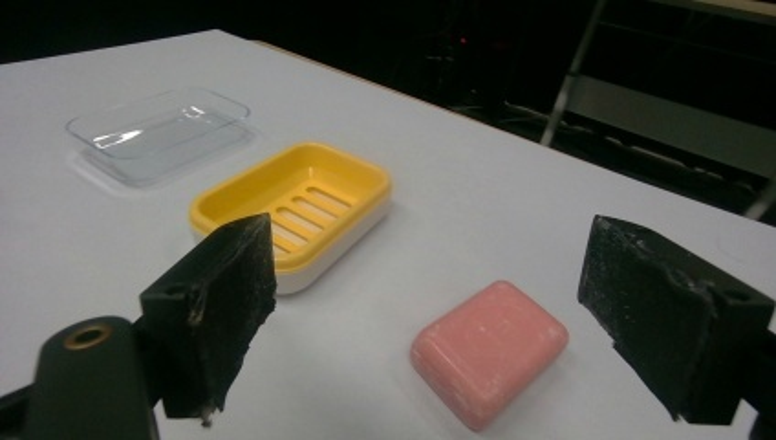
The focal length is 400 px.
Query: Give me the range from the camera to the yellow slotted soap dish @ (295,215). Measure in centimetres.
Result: 29.8
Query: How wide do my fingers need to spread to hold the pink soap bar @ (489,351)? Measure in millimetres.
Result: 52
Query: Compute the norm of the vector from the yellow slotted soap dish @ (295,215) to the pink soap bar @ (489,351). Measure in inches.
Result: 6.7
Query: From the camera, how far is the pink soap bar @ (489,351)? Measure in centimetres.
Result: 20.2
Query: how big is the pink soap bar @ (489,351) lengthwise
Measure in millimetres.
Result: 76
